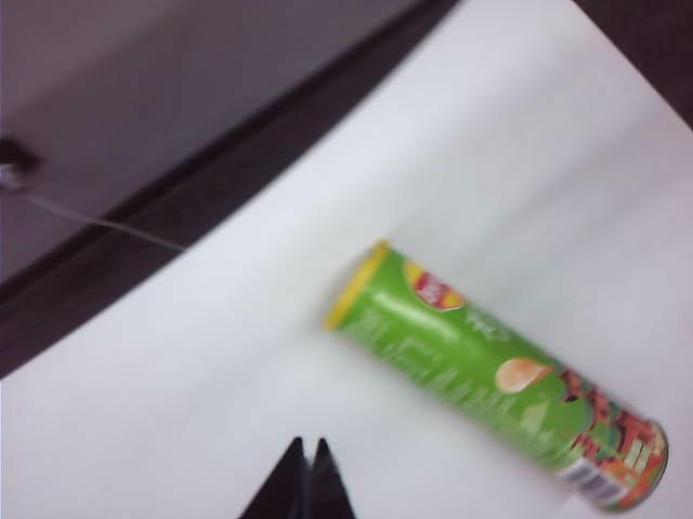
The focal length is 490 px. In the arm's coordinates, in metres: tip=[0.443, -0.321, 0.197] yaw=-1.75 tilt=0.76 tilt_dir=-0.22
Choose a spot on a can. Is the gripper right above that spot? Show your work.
Can: pixel (395, 308)
Going straight down, the gripper lands at: (327, 406)
Offset right in the image ≈ 0.037 m
Offset up in the image ≈ 0.055 m
Image right, in the arm's axes = (cos(yaw), sin(yaw)) = (cos(-1.75), sin(-1.75)) = (-0.178, -0.984)
Image up, in the arm's axes = (-sin(yaw), cos(yaw)) = (0.984, -0.178)
Move = offset right × image right + offset up × image up = 0.037 × (-0.178, -0.984) + 0.055 × (0.984, -0.178) = (0.048, -0.046) m
Target = tip + move = (0.443, -0.321) + (0.048, -0.046) = (0.491, -0.367) m
Distance to move = √(0.048² + (-0.046)²) = 0.066 m
Lined up (within 0.02 m)? 0.066 ≥ 0.02, so no
